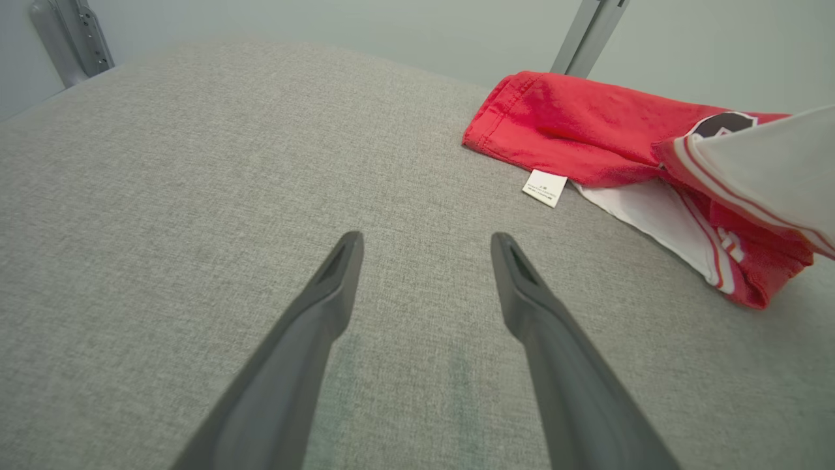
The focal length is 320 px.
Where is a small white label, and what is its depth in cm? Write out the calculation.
Position in the image: (543, 187)
Edge pixels: (529, 177), (560, 193)
Size in the image = sqrt((560 - 529)^2 + (193 - 177)^2) = 35 px
Actual size ≈ 2.5 cm
Depth = focal length * actual size / size in the image = 320 * 2.5 / 35 = 22.9 cm
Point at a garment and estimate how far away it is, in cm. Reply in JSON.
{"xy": [595, 132], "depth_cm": 26.5}
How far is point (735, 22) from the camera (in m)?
0.53
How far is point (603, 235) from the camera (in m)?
0.21
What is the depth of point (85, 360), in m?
0.11
